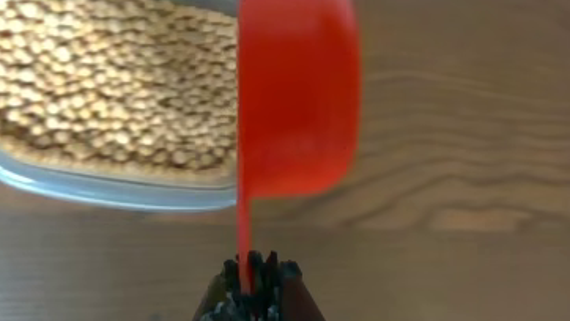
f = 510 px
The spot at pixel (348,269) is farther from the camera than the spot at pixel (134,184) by 0.149 m.
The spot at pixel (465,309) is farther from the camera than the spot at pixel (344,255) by 0.066 m.
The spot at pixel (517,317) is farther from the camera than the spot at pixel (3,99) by 0.268 m.
